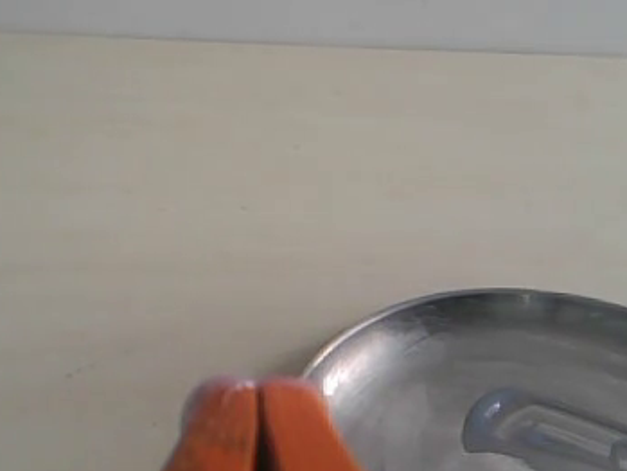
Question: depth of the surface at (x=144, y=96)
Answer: It's about 58.4 cm away.

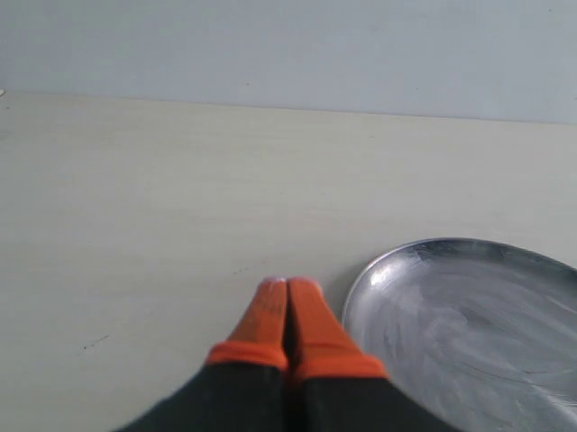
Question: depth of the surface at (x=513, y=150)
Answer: It's about 60.8 cm away.

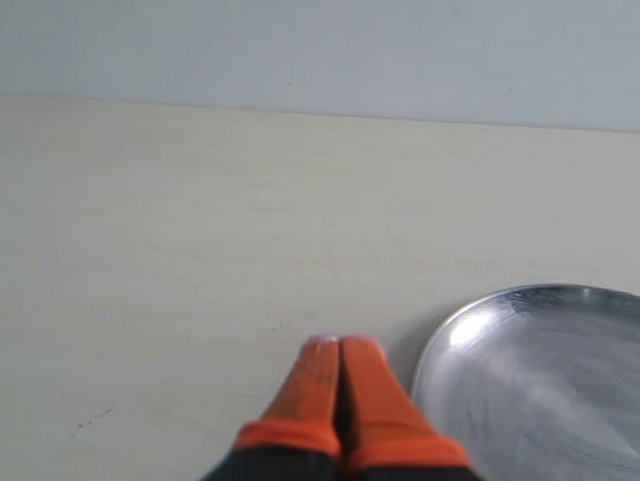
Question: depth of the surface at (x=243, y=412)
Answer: It's about 32.6 cm away.

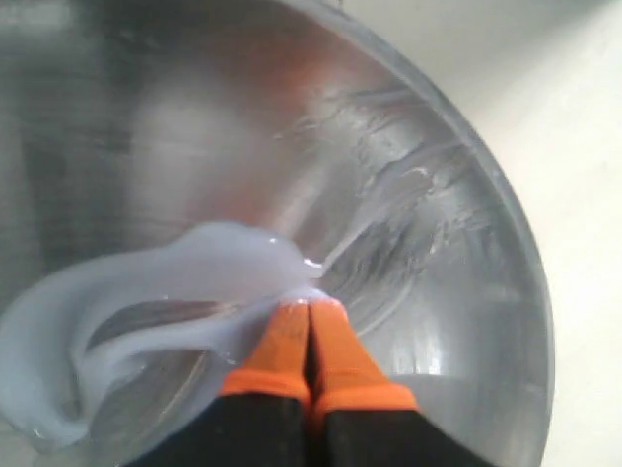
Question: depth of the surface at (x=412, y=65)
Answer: It's about 11.6 cm away.

